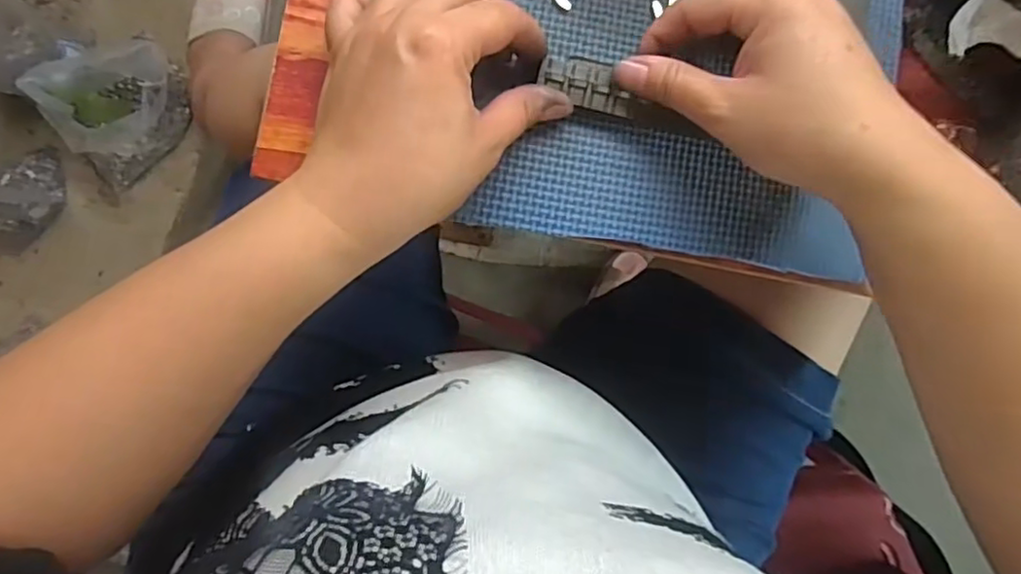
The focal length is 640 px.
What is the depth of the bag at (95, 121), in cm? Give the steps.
Opposite edges: (65, 47), (163, 159)
Actual span ≈ 19.2 cm
Span in the image = √((163 - 65)² + (159 - 47)²) = 149 px
Depth = focal length · actual span / span in the image = 640 · 19.2 / 149 = 82.5 cm
